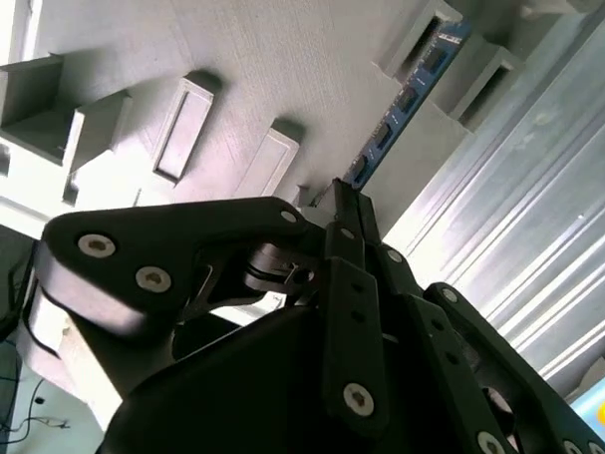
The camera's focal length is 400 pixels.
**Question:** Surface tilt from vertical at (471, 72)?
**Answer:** About 0°.

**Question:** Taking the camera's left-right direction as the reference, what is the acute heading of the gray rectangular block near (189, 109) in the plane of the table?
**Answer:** About 61°.

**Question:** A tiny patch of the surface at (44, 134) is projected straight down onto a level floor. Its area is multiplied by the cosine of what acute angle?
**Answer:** About 80°.

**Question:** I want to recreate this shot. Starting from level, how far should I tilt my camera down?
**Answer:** About 61°.

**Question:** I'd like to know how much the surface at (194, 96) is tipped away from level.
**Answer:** About 10°.

